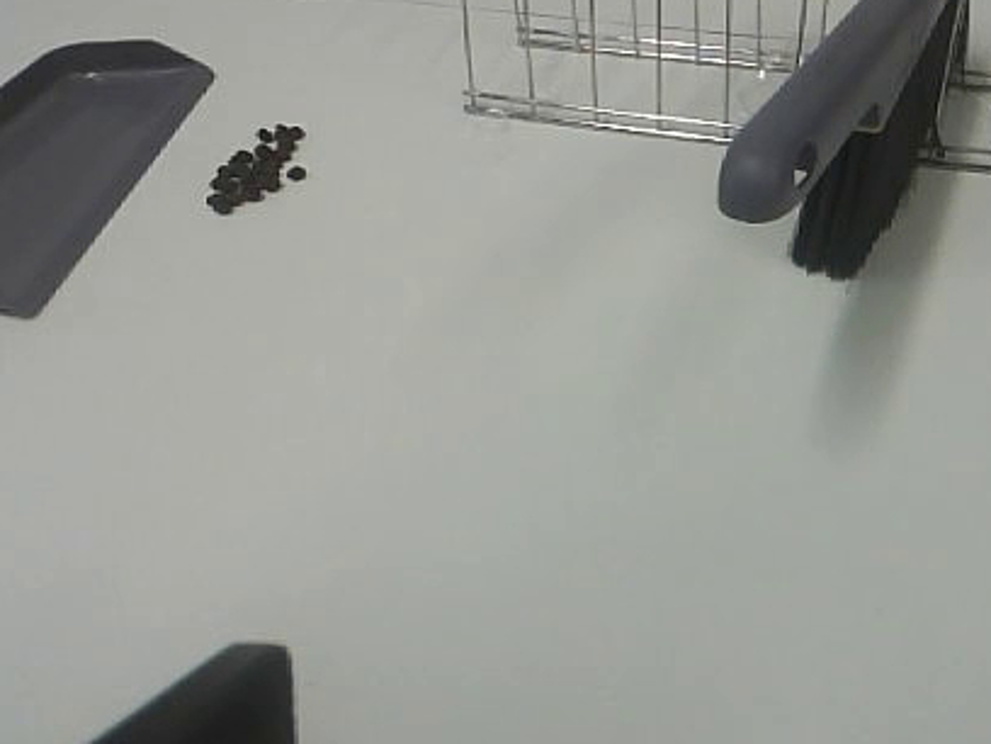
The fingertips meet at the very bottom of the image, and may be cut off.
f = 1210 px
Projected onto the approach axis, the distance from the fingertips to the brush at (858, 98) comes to 385 millimeters.
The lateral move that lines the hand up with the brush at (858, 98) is 79 millimeters to the right.
